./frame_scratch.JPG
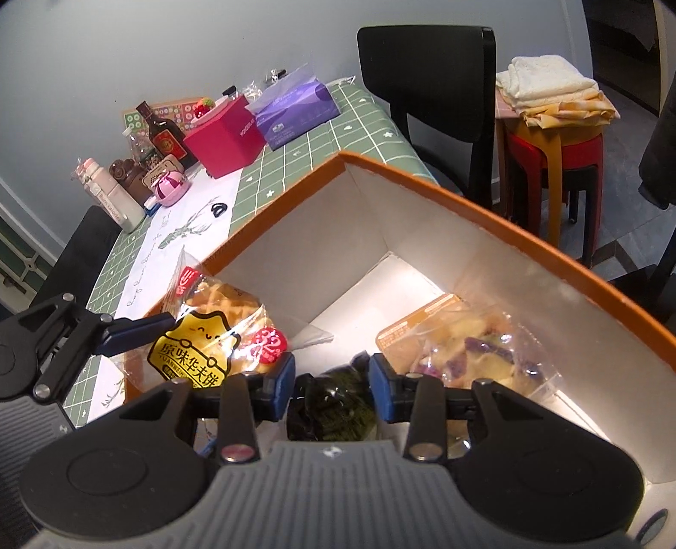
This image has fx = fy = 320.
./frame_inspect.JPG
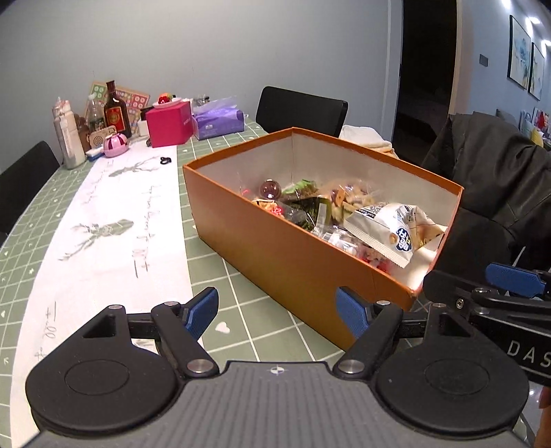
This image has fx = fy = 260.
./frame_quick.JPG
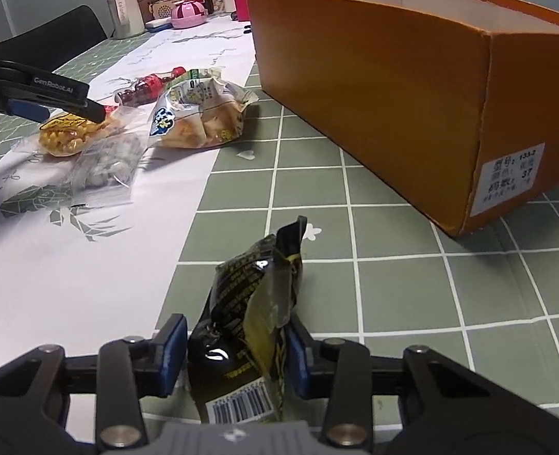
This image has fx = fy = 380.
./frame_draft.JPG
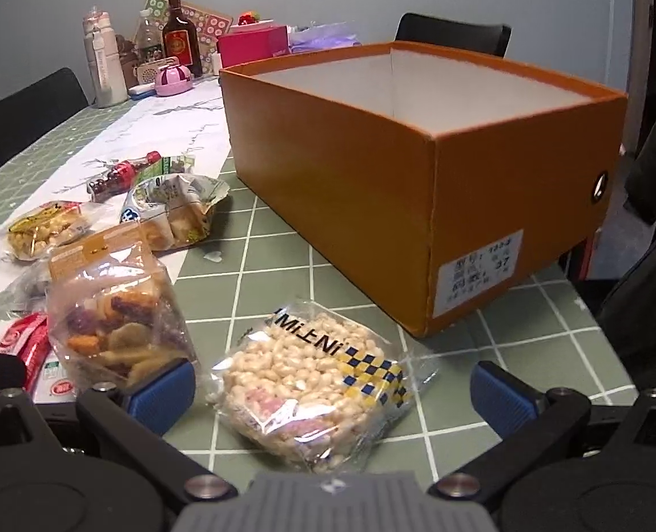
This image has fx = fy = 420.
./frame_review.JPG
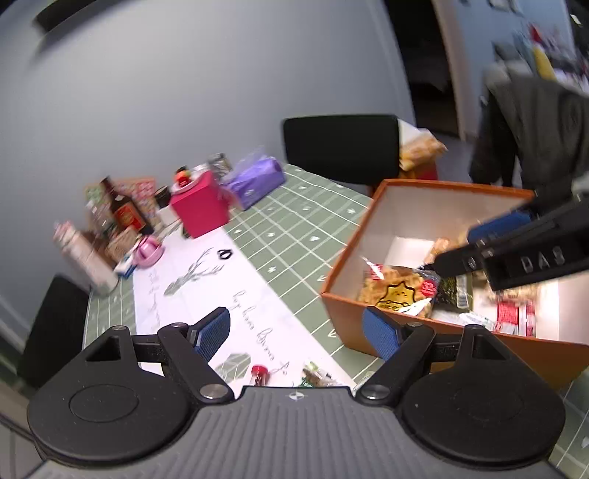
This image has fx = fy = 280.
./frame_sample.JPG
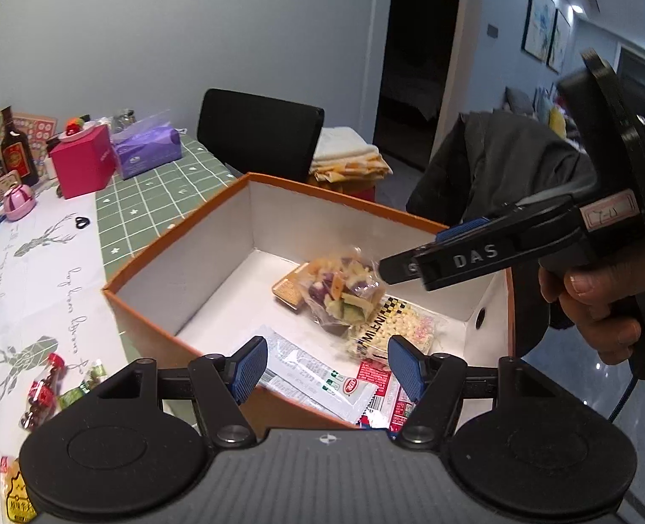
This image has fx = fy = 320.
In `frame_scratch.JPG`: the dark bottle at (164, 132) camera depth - 75.4 centimetres
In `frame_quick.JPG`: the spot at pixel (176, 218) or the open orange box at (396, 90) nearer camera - the open orange box at (396, 90)
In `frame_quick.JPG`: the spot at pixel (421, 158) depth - 21.1 centimetres
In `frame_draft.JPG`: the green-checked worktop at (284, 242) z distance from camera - 32.8 centimetres
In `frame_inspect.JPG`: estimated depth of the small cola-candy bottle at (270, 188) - 38.3 centimetres
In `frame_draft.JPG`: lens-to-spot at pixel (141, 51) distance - 100.9 centimetres
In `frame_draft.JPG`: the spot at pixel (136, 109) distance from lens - 82.1 centimetres
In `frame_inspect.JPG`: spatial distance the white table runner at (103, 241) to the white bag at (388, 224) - 43.5 centimetres
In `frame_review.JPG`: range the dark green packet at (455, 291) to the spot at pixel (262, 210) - 49.5 centimetres
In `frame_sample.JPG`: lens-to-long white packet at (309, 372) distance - 28.0 centimetres
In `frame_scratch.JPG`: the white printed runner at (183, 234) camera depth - 54.3 centimetres
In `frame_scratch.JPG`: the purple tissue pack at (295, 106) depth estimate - 53.1 centimetres
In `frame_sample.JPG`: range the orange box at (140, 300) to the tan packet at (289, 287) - 16.0 centimetres
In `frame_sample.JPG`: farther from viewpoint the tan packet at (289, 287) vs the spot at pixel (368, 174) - the spot at pixel (368, 174)
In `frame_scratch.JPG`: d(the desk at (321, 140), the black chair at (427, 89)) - 20.3 centimetres
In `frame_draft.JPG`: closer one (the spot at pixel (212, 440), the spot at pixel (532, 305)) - the spot at pixel (212, 440)
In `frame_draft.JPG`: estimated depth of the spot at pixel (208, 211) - 31.6 centimetres
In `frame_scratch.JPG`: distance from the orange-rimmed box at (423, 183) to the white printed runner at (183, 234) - 51.0 centimetres
